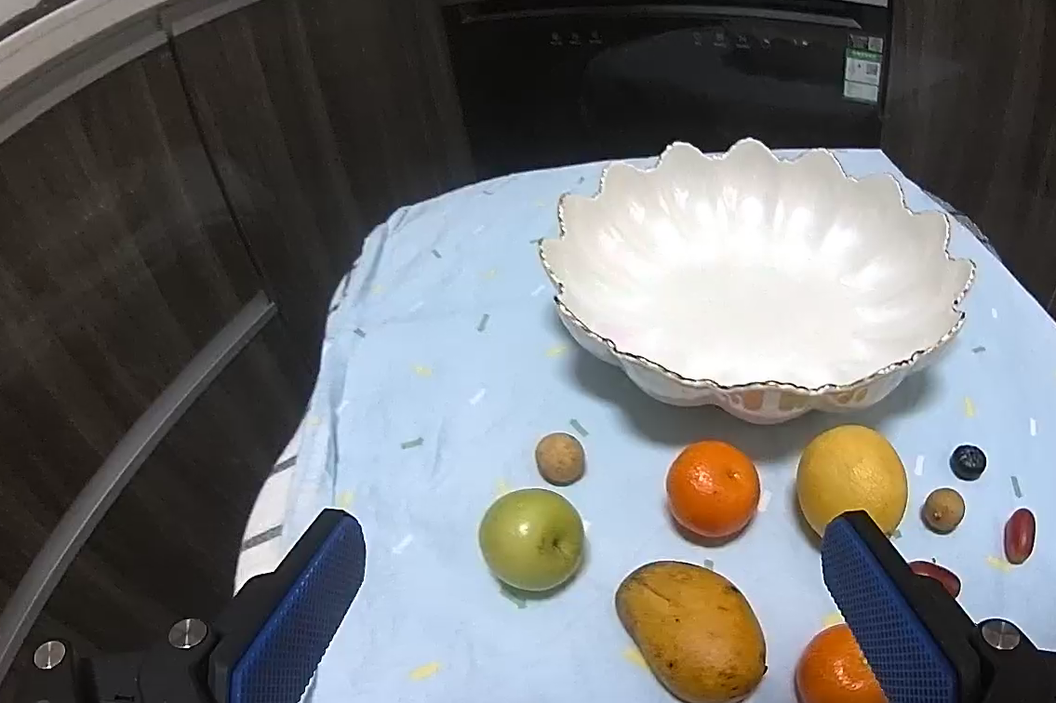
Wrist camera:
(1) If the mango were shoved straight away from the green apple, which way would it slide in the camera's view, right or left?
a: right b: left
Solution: a
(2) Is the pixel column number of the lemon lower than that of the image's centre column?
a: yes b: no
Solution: b
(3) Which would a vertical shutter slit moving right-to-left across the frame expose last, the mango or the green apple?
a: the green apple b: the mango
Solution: a
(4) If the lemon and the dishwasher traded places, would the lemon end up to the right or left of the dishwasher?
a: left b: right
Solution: a
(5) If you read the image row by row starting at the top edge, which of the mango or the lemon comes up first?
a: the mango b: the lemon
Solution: b
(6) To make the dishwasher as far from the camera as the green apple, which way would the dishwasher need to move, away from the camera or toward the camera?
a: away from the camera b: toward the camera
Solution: b
